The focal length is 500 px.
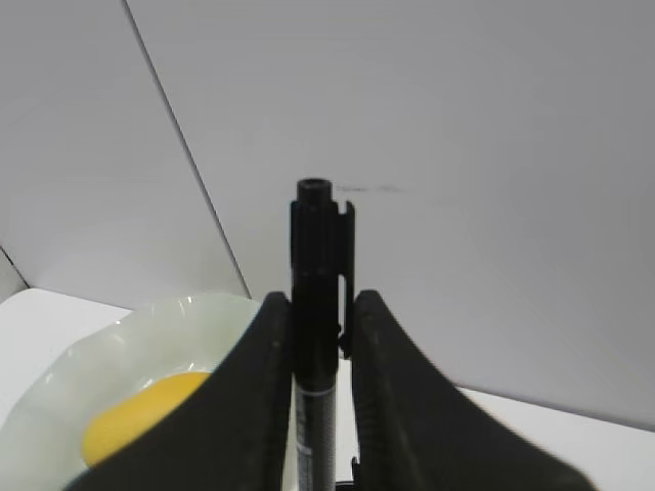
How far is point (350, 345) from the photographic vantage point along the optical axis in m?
0.114

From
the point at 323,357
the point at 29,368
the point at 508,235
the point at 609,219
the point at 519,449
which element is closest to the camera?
the point at 519,449

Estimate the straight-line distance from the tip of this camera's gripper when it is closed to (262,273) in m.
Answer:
0.297

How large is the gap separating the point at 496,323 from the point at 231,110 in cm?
22.0

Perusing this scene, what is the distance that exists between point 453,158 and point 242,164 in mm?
149

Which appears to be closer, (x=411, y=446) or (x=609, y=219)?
(x=411, y=446)

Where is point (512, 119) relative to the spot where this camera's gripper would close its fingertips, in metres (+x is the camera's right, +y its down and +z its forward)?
(0.090, -0.078, 0.125)

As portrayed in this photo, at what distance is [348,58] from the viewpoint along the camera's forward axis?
266mm

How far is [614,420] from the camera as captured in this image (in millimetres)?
326

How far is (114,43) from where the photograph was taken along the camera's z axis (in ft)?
1.094

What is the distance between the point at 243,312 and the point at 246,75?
21.0 centimetres

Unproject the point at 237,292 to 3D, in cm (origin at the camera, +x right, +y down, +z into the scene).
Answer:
(-8.2, 5.8, 44.6)

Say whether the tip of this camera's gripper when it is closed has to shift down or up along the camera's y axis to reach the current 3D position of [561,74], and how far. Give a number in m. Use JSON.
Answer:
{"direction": "up", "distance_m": 0.093}

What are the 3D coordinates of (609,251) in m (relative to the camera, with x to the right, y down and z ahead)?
(0.146, 0.013, 0.265)

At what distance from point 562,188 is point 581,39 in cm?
7.4

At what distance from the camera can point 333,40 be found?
264mm

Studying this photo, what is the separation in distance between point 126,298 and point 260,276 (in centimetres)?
21.4

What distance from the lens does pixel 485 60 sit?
9.30 inches

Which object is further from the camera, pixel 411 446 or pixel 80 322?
pixel 80 322

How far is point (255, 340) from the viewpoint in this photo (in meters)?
0.094

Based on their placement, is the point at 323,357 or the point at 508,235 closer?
the point at 323,357

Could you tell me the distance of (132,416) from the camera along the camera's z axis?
343 mm

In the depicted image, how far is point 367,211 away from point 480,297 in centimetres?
9.1

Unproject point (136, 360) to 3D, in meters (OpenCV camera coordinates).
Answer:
(-0.170, 0.118, 0.444)

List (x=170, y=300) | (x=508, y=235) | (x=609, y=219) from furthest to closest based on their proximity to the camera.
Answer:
(x=170, y=300) > (x=508, y=235) > (x=609, y=219)

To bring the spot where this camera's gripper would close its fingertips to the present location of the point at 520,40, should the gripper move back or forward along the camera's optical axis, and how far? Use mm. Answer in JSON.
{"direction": "forward", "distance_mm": 104}

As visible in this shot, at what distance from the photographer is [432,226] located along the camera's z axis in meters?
0.306
